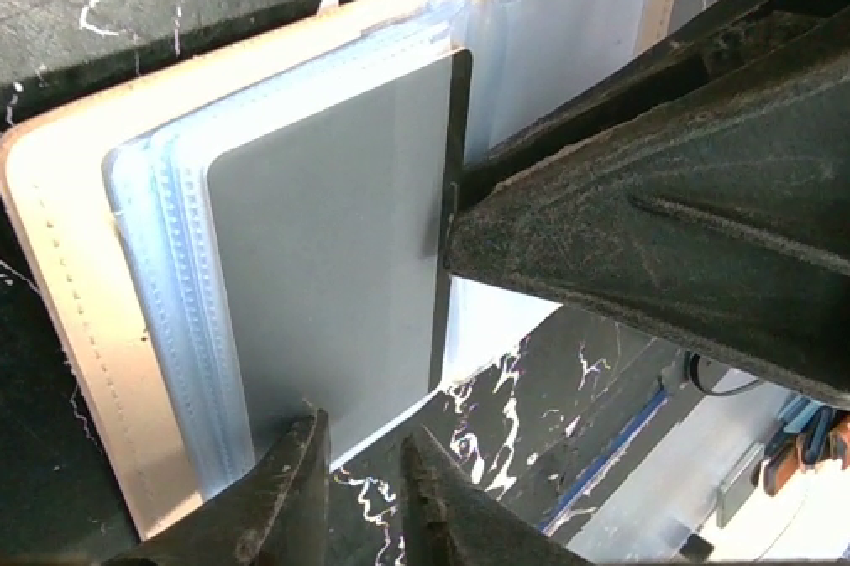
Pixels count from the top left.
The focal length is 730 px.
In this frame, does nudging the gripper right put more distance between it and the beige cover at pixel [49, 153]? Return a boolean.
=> true
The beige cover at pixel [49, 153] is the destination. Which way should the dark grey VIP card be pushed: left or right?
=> left
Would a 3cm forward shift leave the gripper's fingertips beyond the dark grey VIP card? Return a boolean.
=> true
